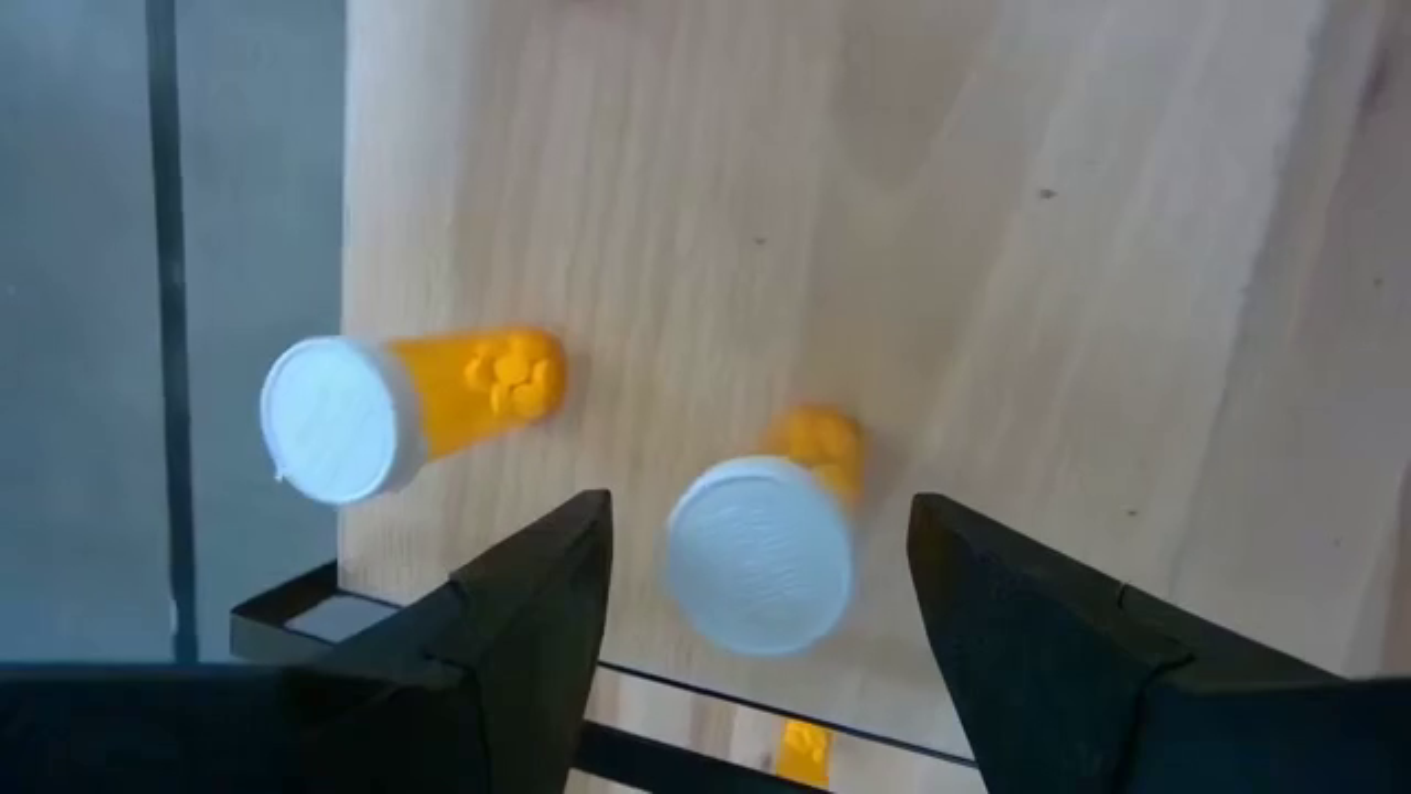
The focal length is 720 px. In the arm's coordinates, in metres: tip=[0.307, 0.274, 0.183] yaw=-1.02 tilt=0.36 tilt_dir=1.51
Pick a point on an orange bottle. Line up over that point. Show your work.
Orange bottle: at (759, 550)
Where the gripper would land: (777, 527)
Error right in the image ≈ 0.002 m
Error up in the image ≈ 0.003 m
Image right, in the arm's axes = (cos(yaw), sin(yaw)) = (cos(-1.02), sin(-1.02)) = (0.523, -0.852)
Image up, in the arm's axes = (-sin(yaw), cos(yaw)) = (0.852, 0.523)
Move = error right * image right + error up * image up = 0.002 * (0.523, -0.852) + 0.003 * (0.852, 0.523) = (0.004, 0.000) m
New position = tip + move = (0.307, 0.274) + (0.004, 0.000) = (0.311, 0.274) m
Distance to move = sqrt(0.004^2 + 0.000^2) = 0.004 m
Lined up already (within 0.02 m)? 0.004 < 0.02, so yes
